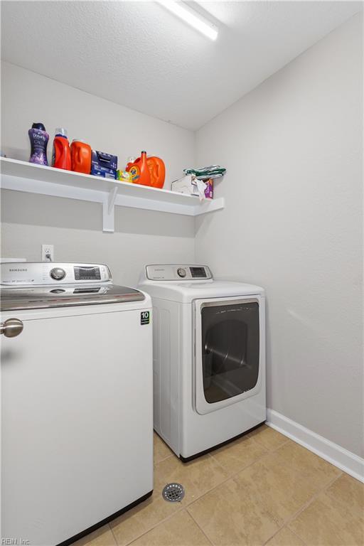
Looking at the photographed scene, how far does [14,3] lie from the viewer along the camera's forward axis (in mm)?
1307

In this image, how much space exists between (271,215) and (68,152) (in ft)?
4.68

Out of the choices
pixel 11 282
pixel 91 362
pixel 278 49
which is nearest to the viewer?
pixel 91 362

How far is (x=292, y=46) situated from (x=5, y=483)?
2572 mm

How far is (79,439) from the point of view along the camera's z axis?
1.00 meters

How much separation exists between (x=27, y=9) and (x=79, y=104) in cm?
59

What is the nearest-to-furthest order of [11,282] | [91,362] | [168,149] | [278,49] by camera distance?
[91,362]
[11,282]
[278,49]
[168,149]

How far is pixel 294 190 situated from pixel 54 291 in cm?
154

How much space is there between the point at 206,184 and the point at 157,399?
175 cm

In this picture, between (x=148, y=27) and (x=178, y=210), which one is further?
(x=178, y=210)

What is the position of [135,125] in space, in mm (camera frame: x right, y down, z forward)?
(-400, -1267, 2176)

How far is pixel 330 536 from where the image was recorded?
1068mm

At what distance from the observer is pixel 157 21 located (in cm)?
139

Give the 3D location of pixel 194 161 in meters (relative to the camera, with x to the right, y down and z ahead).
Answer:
(0.13, -1.13, 2.57)

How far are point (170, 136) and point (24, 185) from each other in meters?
1.37

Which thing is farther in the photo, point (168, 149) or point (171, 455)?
point (168, 149)

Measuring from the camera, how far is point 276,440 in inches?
65.1

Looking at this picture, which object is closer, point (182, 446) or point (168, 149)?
point (182, 446)

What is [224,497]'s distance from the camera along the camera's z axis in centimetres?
125

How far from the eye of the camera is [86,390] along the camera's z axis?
39.9 inches

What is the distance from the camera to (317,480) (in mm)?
1337

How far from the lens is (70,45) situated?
155 centimetres

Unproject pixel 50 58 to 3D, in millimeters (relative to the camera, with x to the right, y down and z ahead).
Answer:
(-856, -1391, 1644)
